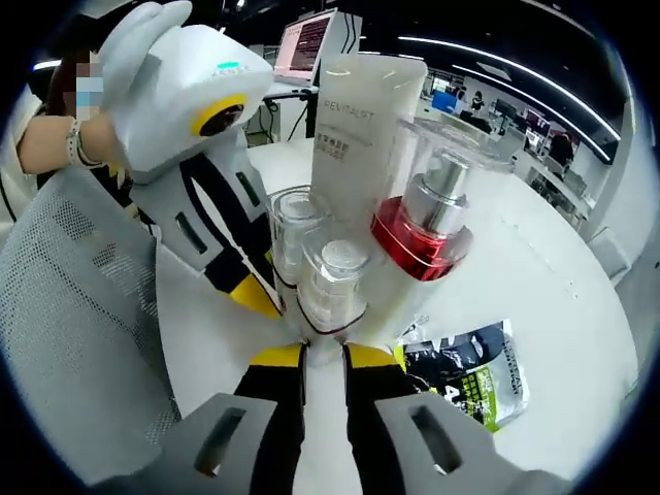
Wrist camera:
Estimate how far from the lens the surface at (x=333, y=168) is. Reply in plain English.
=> In camera coordinates, the surface at (x=333, y=168) has a depth of 10.0 centimeters.
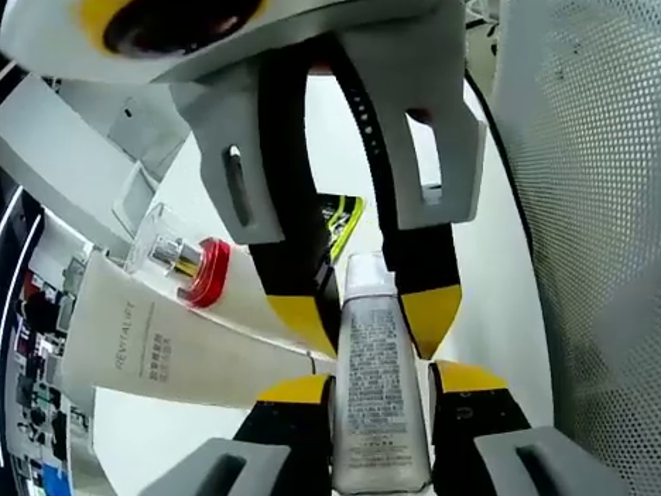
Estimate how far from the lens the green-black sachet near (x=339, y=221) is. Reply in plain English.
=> In camera coordinates, the green-black sachet near (x=339, y=221) has a depth of 29.6 centimeters.
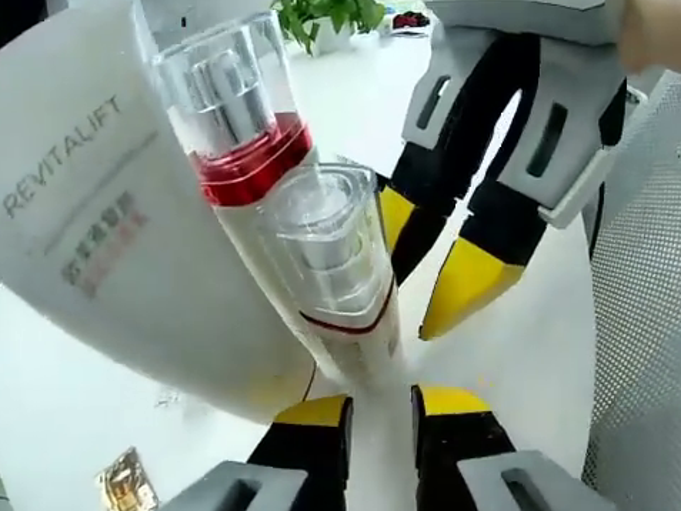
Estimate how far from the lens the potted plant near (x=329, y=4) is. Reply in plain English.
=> In camera coordinates, the potted plant near (x=329, y=4) has a depth of 64.0 centimeters.
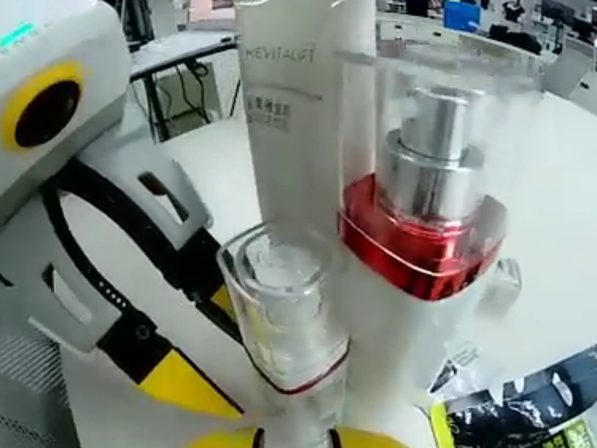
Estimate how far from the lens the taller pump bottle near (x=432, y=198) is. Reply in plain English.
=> In camera coordinates, the taller pump bottle near (x=432, y=198) has a depth of 6.7 centimeters.
